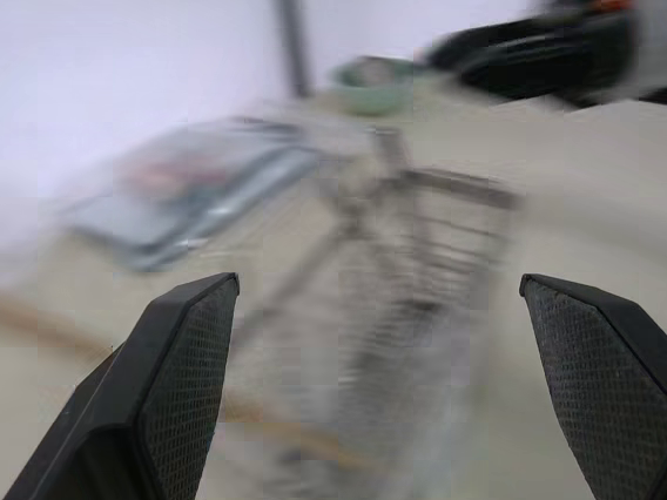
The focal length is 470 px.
<question>is the spot at pixel (200, 398) closer than 20 cm to the camera</question>
<answer>yes</answer>
<question>If I'm looking through this camera, how far away is the spot at pixel (622, 66) (cm)?</question>
<answer>23.1 cm</answer>
<question>Find the distance between the spot at pixel (651, 399) and the camera. Give it in cm.</question>
<answer>6.2 cm</answer>
<question>what depth is the spot at pixel (592, 404) at
Give it in cm.</question>
<answer>7.6 cm</answer>
<question>What's the camera depth reading for the spot at pixel (195, 376) (cm)?</question>
<answer>7.5 cm</answer>
<question>3 cm: is the spot at pixel (653, 452) farther than that from the camera?</question>
<answer>yes</answer>
<question>From the camera's point of view, is the spot at pixel (543, 54) more than 10 cm away?</question>
<answer>yes</answer>
